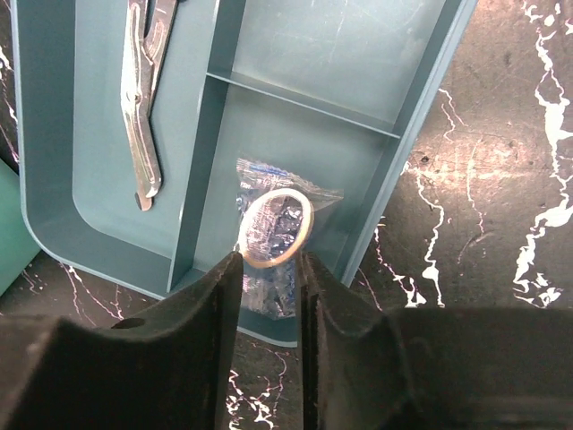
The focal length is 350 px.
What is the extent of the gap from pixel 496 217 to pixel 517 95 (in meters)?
0.050

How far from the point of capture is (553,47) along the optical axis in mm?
124

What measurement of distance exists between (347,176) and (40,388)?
0.456 ft

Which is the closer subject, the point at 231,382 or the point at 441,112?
the point at 441,112

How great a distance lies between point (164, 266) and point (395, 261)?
11.8 cm

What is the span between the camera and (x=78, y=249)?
0.178 m

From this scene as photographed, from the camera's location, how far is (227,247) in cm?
18.3

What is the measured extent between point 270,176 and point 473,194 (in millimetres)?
87

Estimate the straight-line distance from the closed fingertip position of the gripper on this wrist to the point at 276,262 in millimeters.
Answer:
8

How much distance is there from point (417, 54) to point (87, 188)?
0.171m

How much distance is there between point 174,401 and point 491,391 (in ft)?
0.168

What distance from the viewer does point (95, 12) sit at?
150 mm

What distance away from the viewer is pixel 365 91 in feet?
0.464

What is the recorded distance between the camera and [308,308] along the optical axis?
0.283 ft

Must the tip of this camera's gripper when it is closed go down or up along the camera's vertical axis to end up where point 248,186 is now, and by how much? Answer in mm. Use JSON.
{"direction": "up", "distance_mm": 30}

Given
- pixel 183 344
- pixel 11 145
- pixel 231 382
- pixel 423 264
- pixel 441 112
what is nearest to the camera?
pixel 183 344

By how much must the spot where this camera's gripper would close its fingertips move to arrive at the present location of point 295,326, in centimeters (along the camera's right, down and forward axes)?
(1.2, 3.6, 2.2)

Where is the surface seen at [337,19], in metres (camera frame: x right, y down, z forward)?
(0.019, -0.076, 0.134)

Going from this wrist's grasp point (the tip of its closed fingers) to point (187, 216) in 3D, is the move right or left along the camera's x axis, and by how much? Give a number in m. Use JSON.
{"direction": "left", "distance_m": 0.037}

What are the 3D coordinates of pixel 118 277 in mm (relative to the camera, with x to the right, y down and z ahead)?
(-82, 29, 171)

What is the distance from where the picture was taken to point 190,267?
0.619 ft

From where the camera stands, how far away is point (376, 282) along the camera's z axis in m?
0.175

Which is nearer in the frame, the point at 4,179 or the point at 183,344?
the point at 183,344

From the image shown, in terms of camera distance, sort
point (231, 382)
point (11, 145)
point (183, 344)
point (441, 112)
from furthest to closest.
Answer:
point (231, 382) → point (11, 145) → point (441, 112) → point (183, 344)

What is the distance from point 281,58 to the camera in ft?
0.469

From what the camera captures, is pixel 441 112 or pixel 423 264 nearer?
pixel 441 112

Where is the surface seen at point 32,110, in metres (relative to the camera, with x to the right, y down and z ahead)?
(-0.109, -0.046, 0.149)
